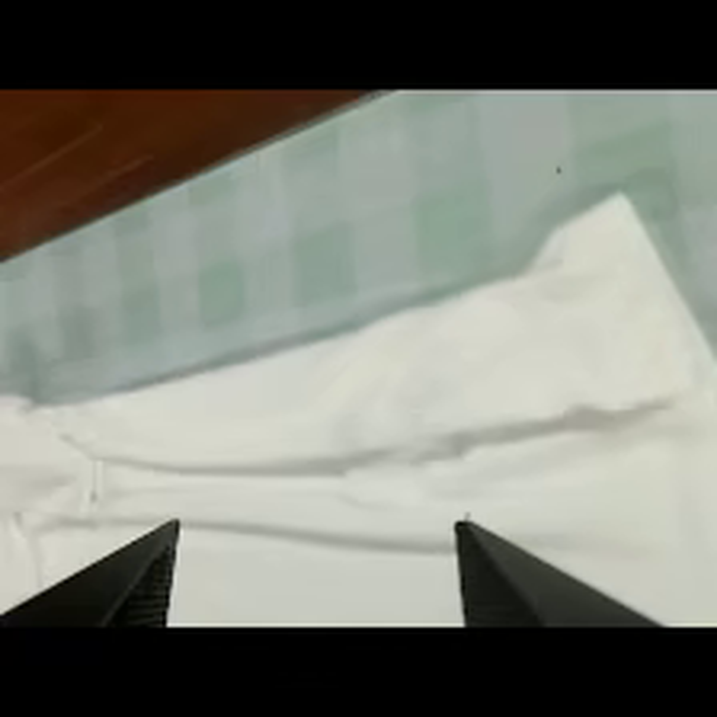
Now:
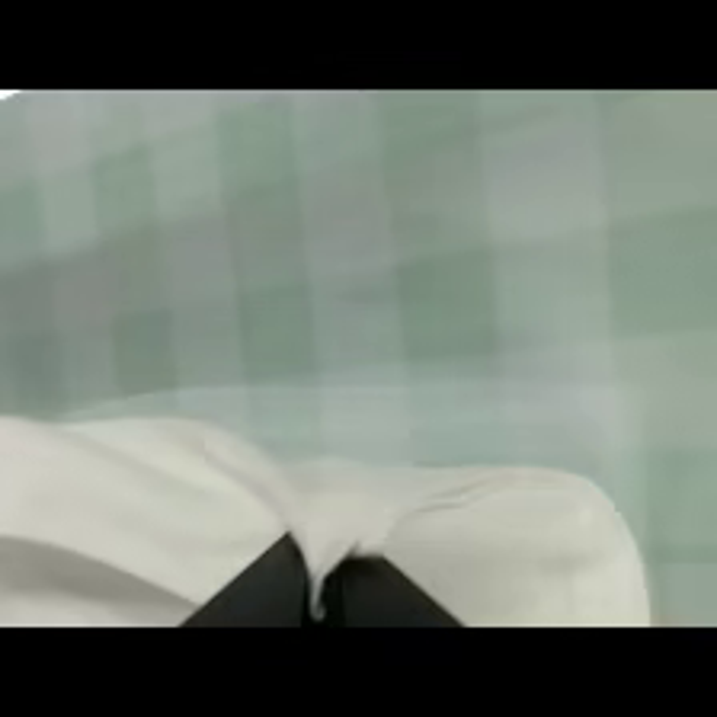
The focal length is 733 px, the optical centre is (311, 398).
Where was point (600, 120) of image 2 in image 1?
out of view
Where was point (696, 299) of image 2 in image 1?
out of view
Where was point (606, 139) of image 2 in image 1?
out of view
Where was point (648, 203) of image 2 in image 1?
out of view
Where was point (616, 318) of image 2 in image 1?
out of view
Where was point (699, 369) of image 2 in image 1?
out of view
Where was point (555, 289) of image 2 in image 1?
out of view
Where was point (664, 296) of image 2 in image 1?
out of view
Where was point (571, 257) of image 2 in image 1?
out of view
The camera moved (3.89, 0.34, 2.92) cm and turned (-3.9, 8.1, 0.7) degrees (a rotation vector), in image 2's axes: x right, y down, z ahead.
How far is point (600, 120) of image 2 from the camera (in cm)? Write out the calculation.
Same point in image 1: out of view, so can't triangulate
Depth ≈ 25.9 cm
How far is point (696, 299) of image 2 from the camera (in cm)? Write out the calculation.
Same point in image 1: out of view, so can't triangulate
Depth ≈ 25.0 cm
